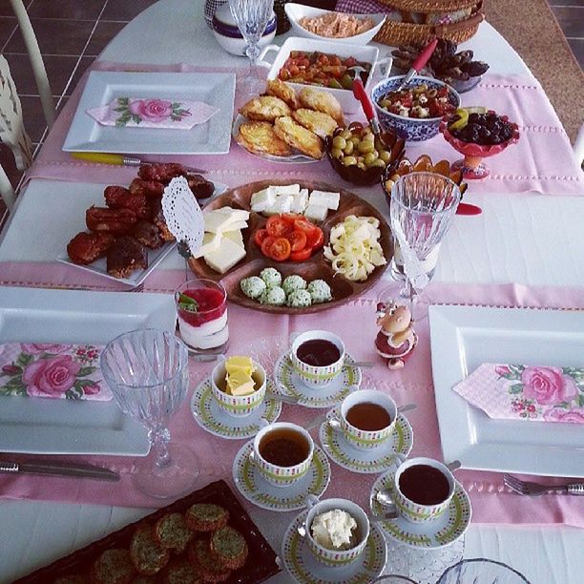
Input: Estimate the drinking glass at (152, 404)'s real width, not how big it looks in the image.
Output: Maybe 0.08 m.
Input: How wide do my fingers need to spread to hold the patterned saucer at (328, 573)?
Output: About 0.11 m.
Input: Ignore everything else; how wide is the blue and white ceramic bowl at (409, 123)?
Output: 0.14 m
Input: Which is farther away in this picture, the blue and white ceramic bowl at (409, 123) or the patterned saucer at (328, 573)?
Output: The farther one is the blue and white ceramic bowl.
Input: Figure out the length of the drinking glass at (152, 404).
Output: I'd guess 0.20 m.
